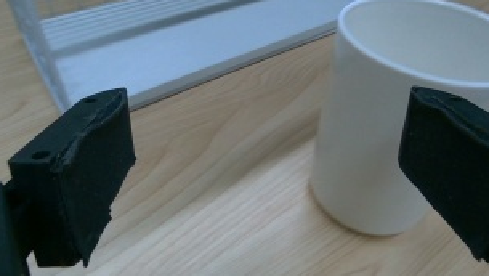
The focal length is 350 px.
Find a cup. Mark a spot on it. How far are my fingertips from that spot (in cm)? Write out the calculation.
Where the fingertips would meet: pixel (259, 100), depth: about 10.8 cm
Cup: pixel (414, 39), depth: about 18.1 cm
Ahead = object depth - fingertip depth = 18.1 - 10.8 = 7.3 cm
Right of the fingertips: about 8.4 cm
Down from the fingertips: about -3.5 cm
Total distance = sqrt(ahead^2 + right^2 + down^2) = sqrt(7.3^2 + 8.4^2 + (-3.5)^2) = 11.7 cm
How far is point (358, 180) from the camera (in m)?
0.167
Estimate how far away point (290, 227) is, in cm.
18.9
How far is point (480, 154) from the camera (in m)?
0.073
